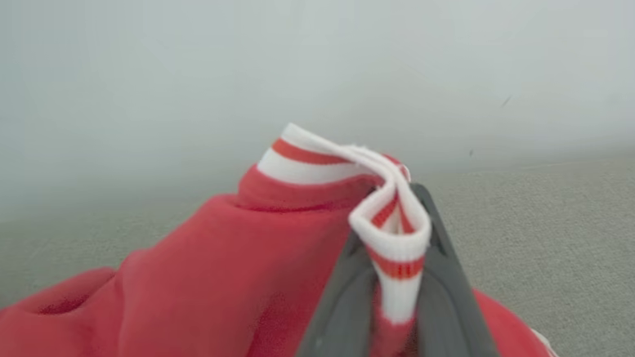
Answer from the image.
Please report the distance between the lens and point (547, 33). Measure in centimeters. A rough figure will do. Format: JSON
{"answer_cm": 40}

How far from the camera would you say point (562, 343) is? Measure in centimeters. A rough figure will do. Format: JSON
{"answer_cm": 25}

distance from point (463, 152) to point (604, 127)? Measure in centimeters. A rough figure will do. Format: JSON
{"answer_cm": 21}

What is the depth value of point (604, 127)? Measure in centimeters. A rough figure will do. Format: JSON
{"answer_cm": 51}

For point (221, 176) and point (555, 326), which is farther from the camera? Format: JSON
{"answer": "point (221, 176)"}

I'd like the distance from the camera to point (227, 169). Measure in centimeters. A rough figure will do. Format: JSON
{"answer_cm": 51}

At what distance from the camera does point (463, 152) appear? Measure in centimeters. A rough figure will do. Format: JSON
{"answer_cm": 52}

